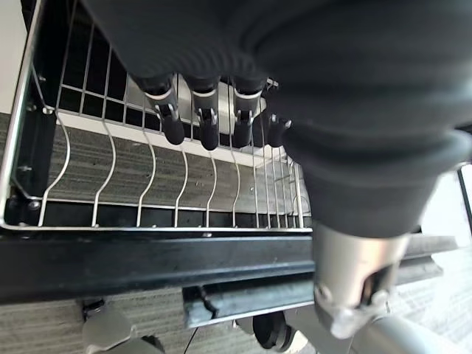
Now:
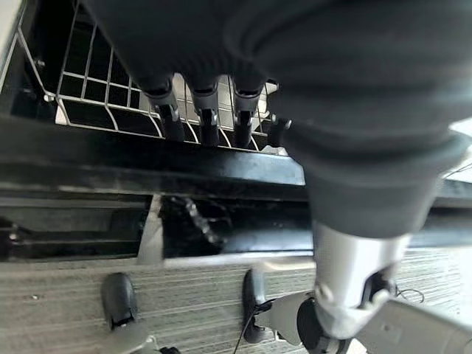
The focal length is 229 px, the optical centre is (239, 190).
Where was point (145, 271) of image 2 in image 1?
hidden
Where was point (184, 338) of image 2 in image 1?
[151, 319]
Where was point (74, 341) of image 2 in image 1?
[43, 320]
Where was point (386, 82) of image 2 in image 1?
on the gripper
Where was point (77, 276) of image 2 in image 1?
hidden
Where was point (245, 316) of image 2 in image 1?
hidden
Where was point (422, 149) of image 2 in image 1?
on the gripper
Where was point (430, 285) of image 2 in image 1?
hidden
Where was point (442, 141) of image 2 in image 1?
on the gripper
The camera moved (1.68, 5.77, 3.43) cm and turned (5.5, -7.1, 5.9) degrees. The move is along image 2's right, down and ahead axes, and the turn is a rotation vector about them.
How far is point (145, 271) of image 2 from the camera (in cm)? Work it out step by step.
Match in image 1: hidden, so can't triangulate
Depth by eye ≈ 59.5 cm
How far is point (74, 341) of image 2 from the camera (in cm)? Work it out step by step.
Match in image 1: (43, 320)
Lens distortion: small
With the camera's turn undone = (43, 320) rotated by (-5.5, 7.1, -5.9) degrees = (92, 355)
Parallax in x = 92 − 74 = 18 px
Pixels from centre = 92 − 239 = -147 px
Depth = (focal length × move right − pixels from centre × move ahead) / parallax = (229 × 1.68 − (-147) × 3.43) / 18 = (384.72 − (-504.21)) / 18 = 888.93 / 18 = 49.4 cm
